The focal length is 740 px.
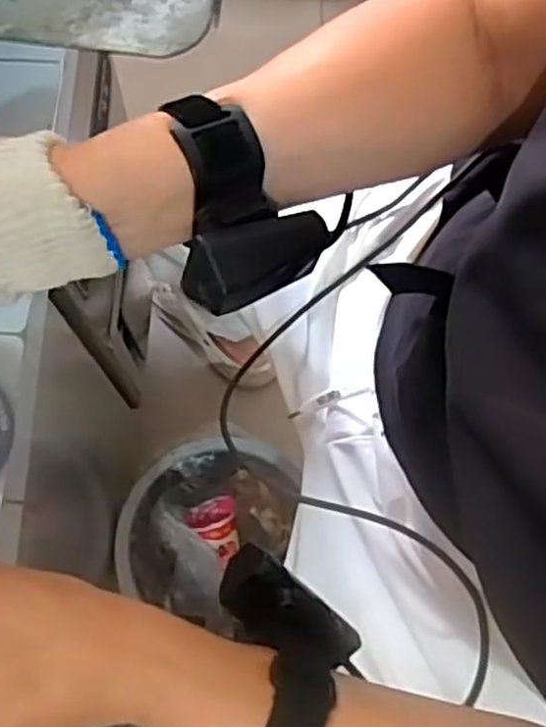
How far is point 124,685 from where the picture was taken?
0.968 feet

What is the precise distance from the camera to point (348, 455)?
0.575 m

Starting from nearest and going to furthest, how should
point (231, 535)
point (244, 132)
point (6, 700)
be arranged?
point (6, 700) → point (244, 132) → point (231, 535)

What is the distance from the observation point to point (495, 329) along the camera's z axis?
1.007ft

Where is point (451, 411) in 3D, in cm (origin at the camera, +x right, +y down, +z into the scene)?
(7.3, 1.8, 32.2)

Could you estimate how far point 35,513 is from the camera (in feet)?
3.158

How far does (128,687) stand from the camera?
0.970ft

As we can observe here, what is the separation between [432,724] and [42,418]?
747mm

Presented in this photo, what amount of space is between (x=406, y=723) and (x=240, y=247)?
0.207 m

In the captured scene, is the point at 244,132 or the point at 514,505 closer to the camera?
the point at 514,505

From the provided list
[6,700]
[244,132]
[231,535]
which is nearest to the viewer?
[6,700]

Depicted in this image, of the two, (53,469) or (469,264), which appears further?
(53,469)

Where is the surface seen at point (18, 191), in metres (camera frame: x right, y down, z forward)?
(-0.103, -0.070, 0.287)

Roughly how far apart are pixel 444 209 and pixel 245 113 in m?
0.264

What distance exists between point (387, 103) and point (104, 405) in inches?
29.26

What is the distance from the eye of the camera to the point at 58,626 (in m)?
0.290

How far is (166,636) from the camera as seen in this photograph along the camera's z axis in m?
0.306

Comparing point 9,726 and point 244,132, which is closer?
point 9,726

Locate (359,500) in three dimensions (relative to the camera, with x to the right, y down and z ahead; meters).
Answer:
(0.061, 0.098, 0.569)

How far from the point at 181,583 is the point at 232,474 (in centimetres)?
15.5

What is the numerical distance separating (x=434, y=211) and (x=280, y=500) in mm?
555

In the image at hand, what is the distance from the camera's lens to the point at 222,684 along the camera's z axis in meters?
0.304

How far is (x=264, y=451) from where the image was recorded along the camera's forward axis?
95.6 centimetres
